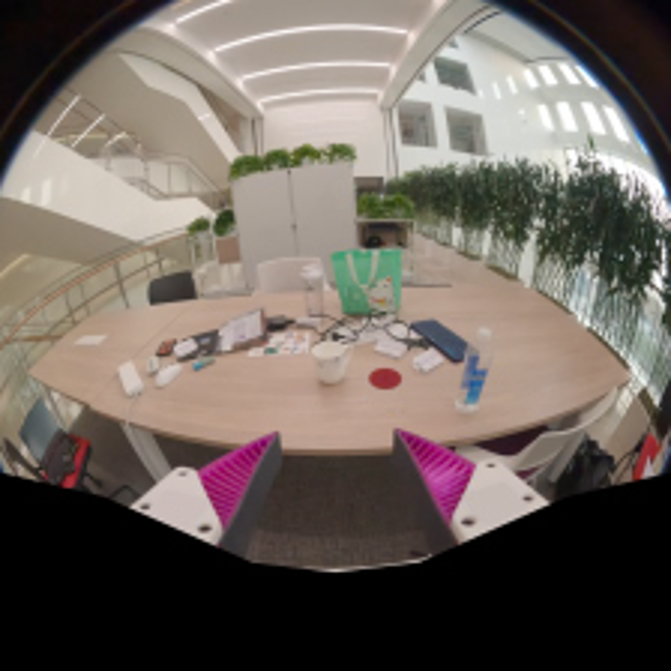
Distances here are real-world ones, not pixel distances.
**Question:** Kindly provide the distance between pixel (x=202, y=408) and pixel (x=435, y=178). Round it.
**Answer:** Roughly 4.9 m.

**Question:** Locate the white cup with one point.
**Answer:** (x=331, y=360)

**Question:** As seen in the photo, which lies farther from the camera: pixel (x=516, y=259) or pixel (x=187, y=205)?
**Answer:** That would be pixel (x=187, y=205).

**Question:** What's the depth to the white planter wall @ (x=295, y=205)? Round it.
**Answer:** That's 3.0 m.

**Question:** Point to the long oval wooden table, then give the depth in m.
**Answer:** (x=510, y=381), 0.6 m

